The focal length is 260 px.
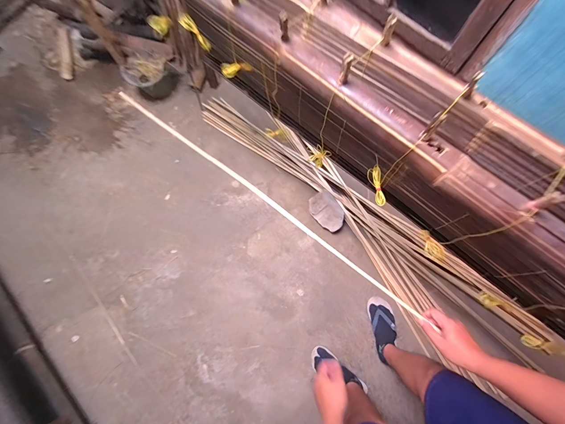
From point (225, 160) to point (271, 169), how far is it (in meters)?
0.26

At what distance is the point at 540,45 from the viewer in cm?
57.8

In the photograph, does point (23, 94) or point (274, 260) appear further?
point (23, 94)

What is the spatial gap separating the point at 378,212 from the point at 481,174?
880mm

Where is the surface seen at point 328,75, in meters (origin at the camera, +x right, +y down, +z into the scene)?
(0.087, -0.261, 0.496)

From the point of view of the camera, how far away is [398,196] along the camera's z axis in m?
0.76

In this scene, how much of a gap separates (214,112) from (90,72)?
0.93 m

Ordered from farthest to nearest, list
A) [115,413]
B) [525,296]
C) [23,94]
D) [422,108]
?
[23,94] > [115,413] > [525,296] > [422,108]

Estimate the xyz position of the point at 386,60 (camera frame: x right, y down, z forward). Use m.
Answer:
(0.194, -0.282, 0.483)

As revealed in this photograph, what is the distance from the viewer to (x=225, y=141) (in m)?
1.45

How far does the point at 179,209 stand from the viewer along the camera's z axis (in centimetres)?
140.0

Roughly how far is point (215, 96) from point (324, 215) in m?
0.93

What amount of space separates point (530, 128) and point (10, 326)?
189.2 centimetres

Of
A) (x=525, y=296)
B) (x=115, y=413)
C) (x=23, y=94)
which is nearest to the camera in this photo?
(x=525, y=296)

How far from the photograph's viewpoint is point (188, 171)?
1.45 meters

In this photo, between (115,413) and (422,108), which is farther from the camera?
(115,413)

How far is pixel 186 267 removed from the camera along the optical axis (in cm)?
133.3

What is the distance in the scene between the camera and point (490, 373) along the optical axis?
47.5cm

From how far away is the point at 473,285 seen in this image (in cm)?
116.0

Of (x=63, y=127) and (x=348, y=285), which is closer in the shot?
(x=348, y=285)

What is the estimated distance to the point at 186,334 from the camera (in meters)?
1.23

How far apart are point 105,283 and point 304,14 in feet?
4.73

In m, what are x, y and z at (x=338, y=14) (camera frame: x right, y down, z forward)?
(0.115, -0.404, 0.530)
